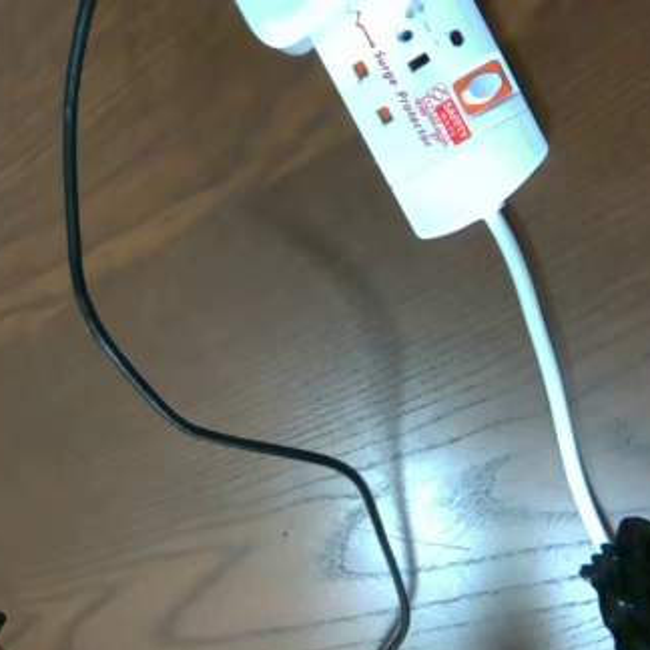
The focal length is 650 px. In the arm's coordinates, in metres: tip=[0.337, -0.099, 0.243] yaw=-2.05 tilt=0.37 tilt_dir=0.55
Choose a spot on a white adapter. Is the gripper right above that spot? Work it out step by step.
White adapter: at (410, 53)
Going straight down, the gripper lands at: (420, 312)
Gap right in the picture ≈ -0.008 m
Gap up in the picture ≈ 0.119 m
Picture right, in the arm's axes = (cos(yaw), sin(yaw)) = (cos(-2.05), sin(-2.05)) = (-0.461, -0.887)
Picture up, in the arm's axes = (-sin(yaw), cos(yaw)) = (0.887, -0.461)
Move = gap right · picture right + gap up · picture up = -0.008 · (-0.461, -0.887) + 0.119 · (0.887, -0.461) = (0.109, -0.048) m
New position = tip + move = (0.337, -0.099) + (0.109, -0.048) = (0.446, -0.147) m
Distance to move = √(0.109² + (-0.048)²) = 0.119 m
Lined up (within 0.02 m)? 0.119 ≥ 0.02, so no
